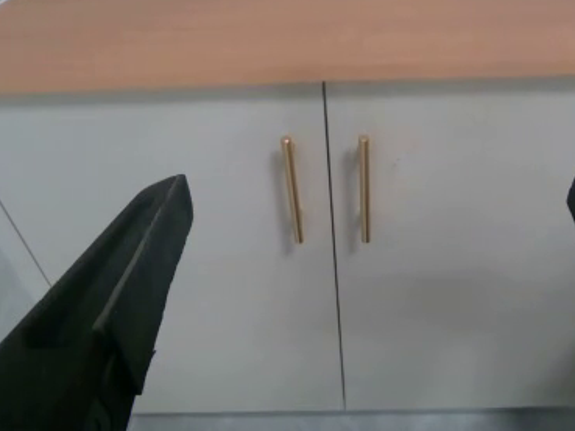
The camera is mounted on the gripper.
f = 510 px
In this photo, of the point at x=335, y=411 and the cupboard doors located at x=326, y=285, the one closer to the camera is the cupboard doors located at x=326, y=285.
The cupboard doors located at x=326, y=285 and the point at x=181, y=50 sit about 36.7 centimetres from each other.
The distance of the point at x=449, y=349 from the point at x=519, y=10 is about 52.7 centimetres.
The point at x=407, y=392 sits 91.9 centimetres from the camera.
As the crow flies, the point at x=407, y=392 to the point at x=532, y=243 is 41.3 centimetres.
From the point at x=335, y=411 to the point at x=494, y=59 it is 79.6 centimetres.
